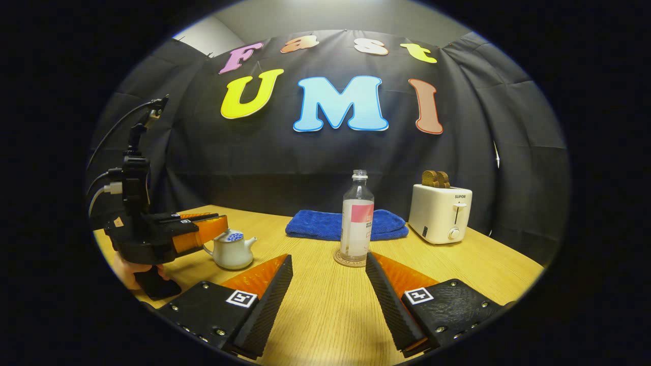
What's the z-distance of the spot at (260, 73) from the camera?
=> 53.9 cm.
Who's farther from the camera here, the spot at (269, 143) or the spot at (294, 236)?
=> The spot at (269, 143).
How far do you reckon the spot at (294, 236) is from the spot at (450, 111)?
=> 85.8 cm.
